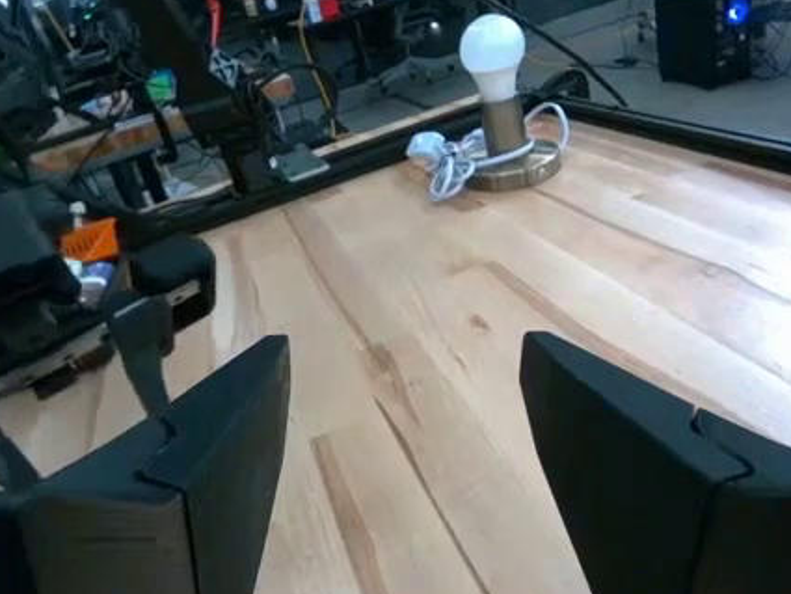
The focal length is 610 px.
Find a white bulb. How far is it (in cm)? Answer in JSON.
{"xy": [490, 41], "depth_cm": 57.5}
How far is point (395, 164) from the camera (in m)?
0.74
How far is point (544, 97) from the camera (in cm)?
75.0
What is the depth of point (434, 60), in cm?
420.8
